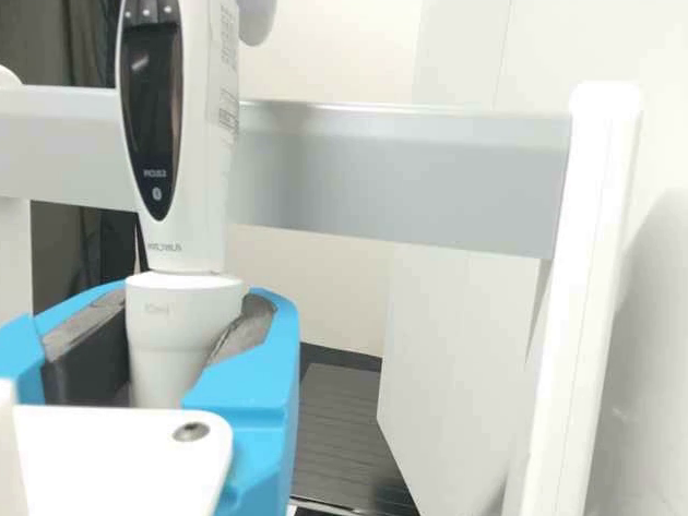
distance camera to the pipette at (196, 215): 10.9 centimeters
dist point (333, 292) to the grey crossbar at (398, 170): 95.3 centimeters
the grey crossbar at (398, 170) observed depth: 17.8 centimeters
